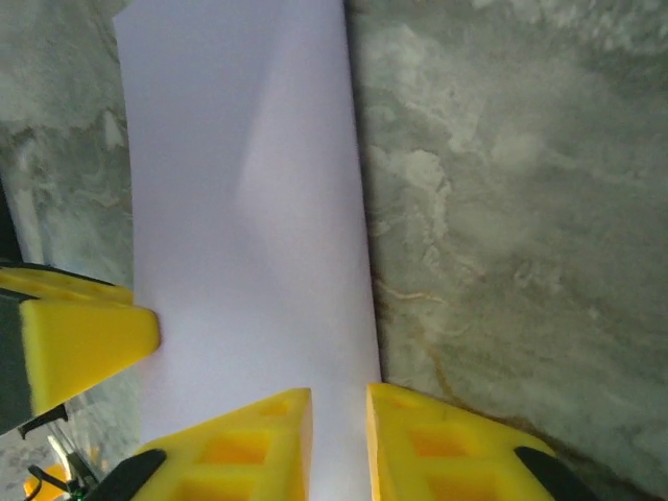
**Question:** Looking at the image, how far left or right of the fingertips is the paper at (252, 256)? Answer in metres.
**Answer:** 0.023 metres to the left

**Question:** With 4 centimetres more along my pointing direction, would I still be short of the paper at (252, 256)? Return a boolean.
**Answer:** False

